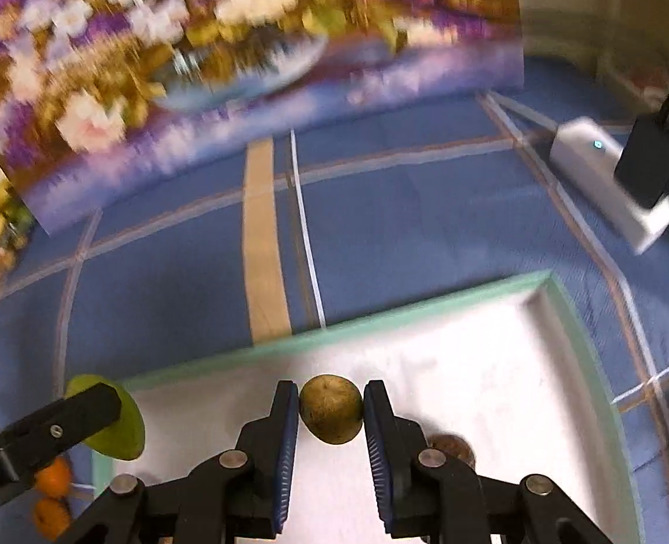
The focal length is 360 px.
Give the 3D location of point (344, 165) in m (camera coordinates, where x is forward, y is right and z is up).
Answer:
(0.283, 0.008, 0.087)

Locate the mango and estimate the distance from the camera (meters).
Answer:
(118, 424), 0.134 meters

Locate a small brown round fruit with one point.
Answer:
[331,408]

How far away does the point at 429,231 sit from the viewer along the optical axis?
0.234 m

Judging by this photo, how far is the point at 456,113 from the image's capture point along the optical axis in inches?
11.92

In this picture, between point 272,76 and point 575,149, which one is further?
point 272,76

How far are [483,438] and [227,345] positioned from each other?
0.161 metres

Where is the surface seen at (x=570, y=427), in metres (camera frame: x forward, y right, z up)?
(0.151, 0.130, -0.082)

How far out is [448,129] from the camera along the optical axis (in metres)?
0.291

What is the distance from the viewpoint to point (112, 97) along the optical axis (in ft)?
0.874

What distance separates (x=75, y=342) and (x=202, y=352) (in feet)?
0.470

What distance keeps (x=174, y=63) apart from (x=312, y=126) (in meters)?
0.145

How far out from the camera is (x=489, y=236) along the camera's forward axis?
0.224 m

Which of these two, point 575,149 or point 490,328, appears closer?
point 490,328

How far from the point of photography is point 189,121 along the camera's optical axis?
303 millimetres

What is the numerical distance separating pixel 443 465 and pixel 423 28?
335 mm

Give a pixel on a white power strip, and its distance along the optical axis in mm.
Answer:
(615,184), 198 mm

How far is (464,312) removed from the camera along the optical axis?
18.8 cm

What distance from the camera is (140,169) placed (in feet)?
1.068

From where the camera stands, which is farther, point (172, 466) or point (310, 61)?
point (310, 61)
